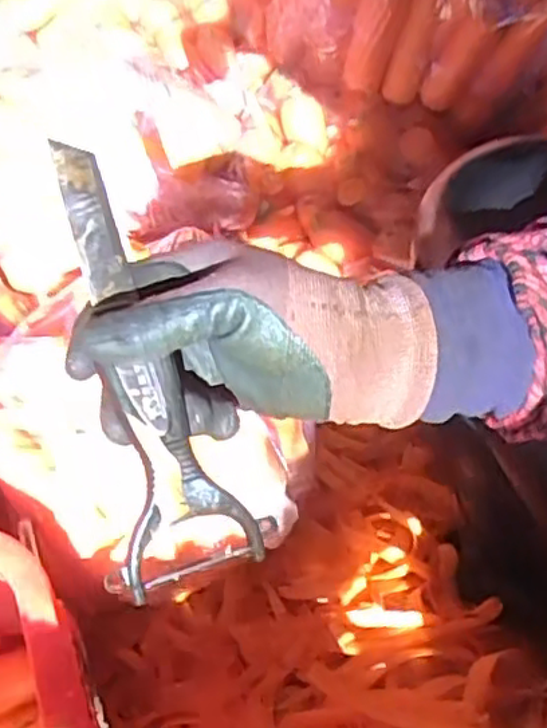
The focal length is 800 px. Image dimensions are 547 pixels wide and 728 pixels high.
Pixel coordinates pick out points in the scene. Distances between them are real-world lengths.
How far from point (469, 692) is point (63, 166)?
429 millimetres

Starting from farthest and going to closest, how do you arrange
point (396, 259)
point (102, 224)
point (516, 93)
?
1. point (516, 93)
2. point (396, 259)
3. point (102, 224)

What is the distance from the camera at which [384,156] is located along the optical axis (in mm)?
848

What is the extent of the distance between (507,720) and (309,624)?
165mm

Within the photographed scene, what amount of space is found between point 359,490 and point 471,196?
328 mm

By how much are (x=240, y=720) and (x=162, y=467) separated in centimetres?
35.6

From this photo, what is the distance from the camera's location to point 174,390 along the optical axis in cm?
33.5

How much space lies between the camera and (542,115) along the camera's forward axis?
0.890m

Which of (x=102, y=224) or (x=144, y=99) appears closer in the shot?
(x=102, y=224)

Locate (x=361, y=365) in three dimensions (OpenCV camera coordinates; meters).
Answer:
(0.036, 0.001, 0.333)

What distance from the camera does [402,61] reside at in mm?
827

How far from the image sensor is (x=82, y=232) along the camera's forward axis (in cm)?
36.6

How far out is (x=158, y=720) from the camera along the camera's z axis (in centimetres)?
61.8

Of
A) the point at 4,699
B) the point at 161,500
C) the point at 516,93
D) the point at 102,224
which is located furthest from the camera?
the point at 516,93

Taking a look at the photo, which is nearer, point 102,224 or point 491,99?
point 102,224

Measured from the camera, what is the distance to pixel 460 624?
0.606 metres

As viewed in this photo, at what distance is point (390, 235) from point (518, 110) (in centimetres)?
23.6

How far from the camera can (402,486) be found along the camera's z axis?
2.313ft

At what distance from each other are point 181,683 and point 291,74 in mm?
600

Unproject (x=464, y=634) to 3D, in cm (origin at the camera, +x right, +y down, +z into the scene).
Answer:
(14.5, 20.6, 59.2)

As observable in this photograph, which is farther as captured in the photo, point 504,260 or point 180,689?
point 180,689

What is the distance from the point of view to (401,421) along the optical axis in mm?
360

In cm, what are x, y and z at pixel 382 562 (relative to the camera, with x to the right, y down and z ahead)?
(9.0, 16.4, 64.7)
